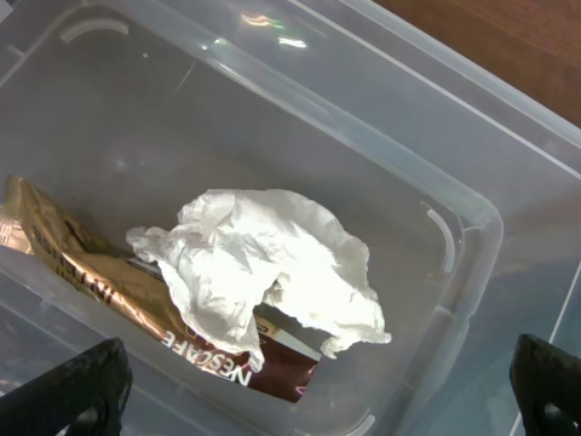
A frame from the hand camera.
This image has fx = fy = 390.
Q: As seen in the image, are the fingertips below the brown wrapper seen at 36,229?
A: yes
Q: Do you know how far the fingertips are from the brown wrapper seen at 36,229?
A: 6.6 inches
